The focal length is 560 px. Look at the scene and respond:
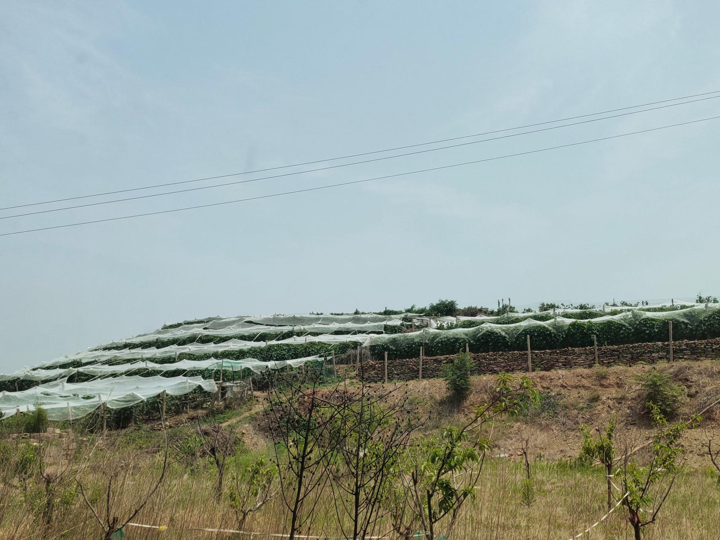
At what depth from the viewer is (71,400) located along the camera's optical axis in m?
19.9

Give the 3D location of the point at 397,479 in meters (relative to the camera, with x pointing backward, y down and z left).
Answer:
(-5.65, 2.12, -0.38)

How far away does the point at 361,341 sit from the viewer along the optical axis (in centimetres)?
2717

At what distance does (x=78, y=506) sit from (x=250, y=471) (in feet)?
6.70

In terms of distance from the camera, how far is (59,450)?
19.1 ft

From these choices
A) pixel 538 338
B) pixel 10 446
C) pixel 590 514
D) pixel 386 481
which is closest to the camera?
pixel 386 481

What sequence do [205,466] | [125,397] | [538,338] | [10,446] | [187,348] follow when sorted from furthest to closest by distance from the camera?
[187,348]
[538,338]
[125,397]
[205,466]
[10,446]

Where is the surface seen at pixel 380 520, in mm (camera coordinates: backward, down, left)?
(-5802, 2608, -216)

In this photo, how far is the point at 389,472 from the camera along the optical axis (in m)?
5.13

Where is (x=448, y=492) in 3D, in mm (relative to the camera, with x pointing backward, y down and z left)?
(-4080, 1632, -648)

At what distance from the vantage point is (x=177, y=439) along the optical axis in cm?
1205

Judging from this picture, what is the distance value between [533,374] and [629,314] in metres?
6.49

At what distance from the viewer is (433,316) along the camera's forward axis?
3959 centimetres

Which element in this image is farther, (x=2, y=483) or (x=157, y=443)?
(x=157, y=443)

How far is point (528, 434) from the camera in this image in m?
14.6

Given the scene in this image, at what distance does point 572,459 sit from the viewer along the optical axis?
13.2 metres

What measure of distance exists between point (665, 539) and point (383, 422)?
11.4 ft

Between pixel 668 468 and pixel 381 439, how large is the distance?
2.80m

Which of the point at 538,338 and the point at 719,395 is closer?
the point at 719,395

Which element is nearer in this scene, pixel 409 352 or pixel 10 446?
pixel 10 446

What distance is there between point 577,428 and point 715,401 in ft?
40.8

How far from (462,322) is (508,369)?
8.04 meters

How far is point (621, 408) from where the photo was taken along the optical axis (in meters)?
15.5
